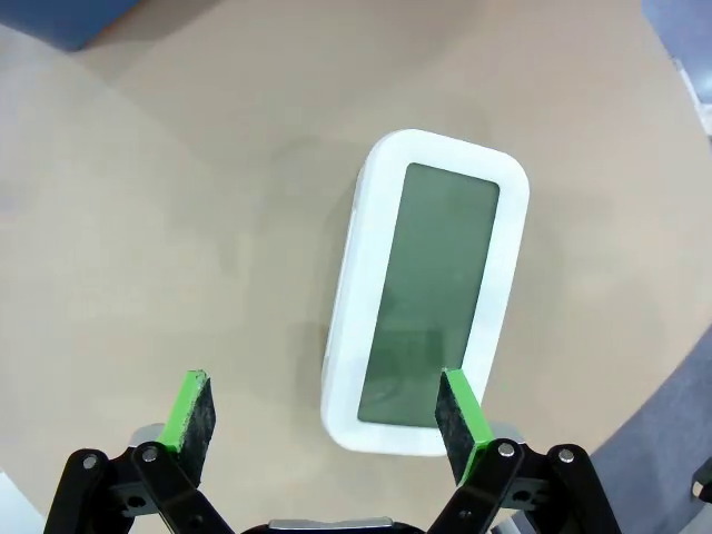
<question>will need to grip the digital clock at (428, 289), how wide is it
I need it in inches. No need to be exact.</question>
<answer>Approx. 3 inches.</answer>
